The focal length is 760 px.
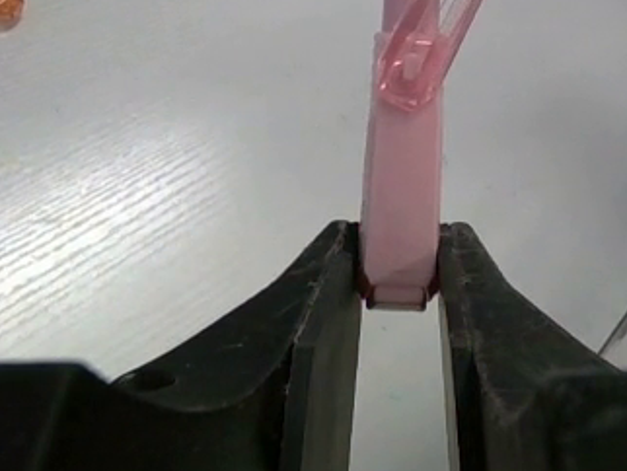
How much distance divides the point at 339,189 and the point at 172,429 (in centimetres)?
36.6

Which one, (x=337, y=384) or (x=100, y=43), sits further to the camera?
(x=100, y=43)

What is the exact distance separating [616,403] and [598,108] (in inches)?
21.17

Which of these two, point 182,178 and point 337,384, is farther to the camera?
point 182,178

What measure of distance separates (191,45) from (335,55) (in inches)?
3.40

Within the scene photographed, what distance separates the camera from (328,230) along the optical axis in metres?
0.14

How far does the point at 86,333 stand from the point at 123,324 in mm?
15

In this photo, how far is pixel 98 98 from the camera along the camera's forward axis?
0.38 metres

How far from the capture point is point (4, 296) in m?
0.33

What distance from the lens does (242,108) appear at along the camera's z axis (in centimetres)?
40.8

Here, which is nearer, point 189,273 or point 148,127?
point 189,273

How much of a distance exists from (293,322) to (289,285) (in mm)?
14

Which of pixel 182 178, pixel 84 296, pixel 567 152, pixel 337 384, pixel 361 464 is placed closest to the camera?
pixel 337 384

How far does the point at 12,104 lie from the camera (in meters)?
0.36

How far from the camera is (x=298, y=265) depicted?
0.388 ft

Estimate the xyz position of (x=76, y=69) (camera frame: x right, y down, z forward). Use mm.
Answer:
(-113, -81, 381)

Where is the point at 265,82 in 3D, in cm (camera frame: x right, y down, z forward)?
(-2.6, -8.4, 42.1)

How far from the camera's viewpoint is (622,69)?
0.56 metres

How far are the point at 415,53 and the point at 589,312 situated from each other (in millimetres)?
349

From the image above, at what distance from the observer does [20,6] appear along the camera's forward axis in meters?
0.38

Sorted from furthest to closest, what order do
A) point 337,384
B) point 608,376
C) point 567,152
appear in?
point 567,152 > point 337,384 > point 608,376

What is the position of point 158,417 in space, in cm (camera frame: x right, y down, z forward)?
(-0.8, 1.0, 4.3)

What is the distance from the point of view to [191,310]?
1.152ft
